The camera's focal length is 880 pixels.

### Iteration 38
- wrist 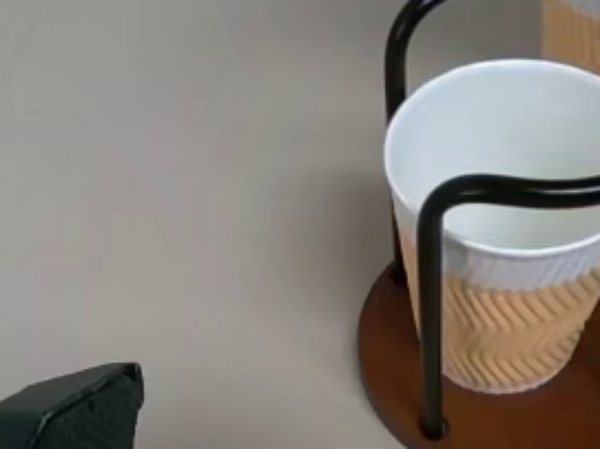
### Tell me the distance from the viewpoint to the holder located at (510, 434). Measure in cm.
Approx. 27.5 cm

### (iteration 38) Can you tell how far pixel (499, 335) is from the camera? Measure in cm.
Approx. 24.9 cm

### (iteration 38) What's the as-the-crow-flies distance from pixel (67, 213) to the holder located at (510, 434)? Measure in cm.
Approx. 20.7 cm


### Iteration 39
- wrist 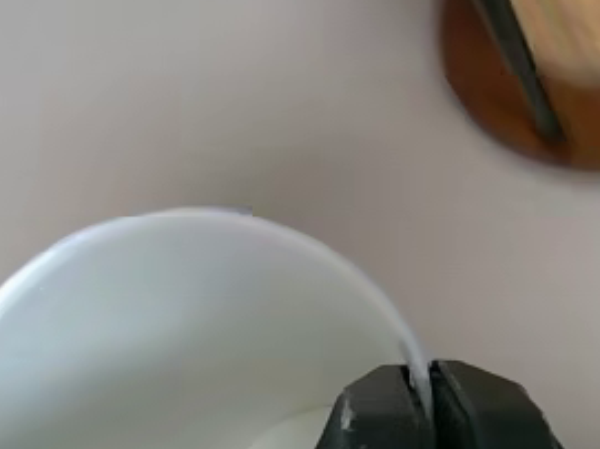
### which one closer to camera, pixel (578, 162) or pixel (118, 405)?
Pixel (118, 405)

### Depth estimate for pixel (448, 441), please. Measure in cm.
Approx. 7.8 cm

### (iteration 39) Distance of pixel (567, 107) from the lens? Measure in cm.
Approx. 24.0 cm

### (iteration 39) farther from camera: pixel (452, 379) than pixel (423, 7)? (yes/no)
No

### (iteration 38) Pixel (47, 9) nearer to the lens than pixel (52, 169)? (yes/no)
No

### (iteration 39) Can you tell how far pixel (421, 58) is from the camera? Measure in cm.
Approx. 27.0 cm

